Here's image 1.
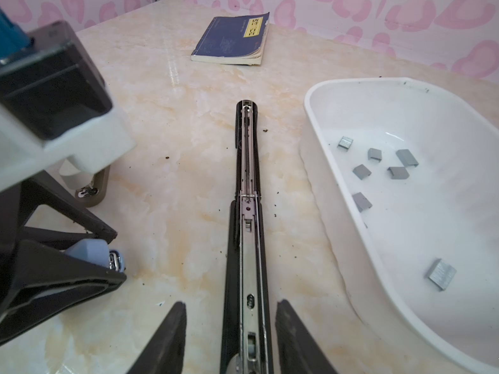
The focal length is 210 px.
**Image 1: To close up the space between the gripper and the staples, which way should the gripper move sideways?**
Right.

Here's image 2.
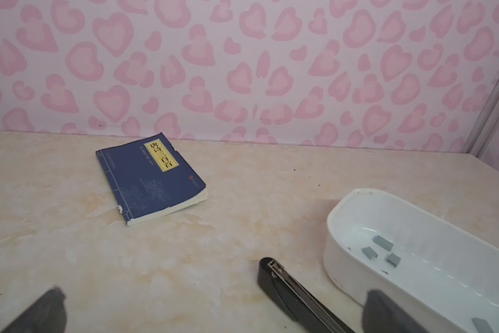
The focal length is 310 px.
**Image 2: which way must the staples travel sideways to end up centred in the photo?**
Left.

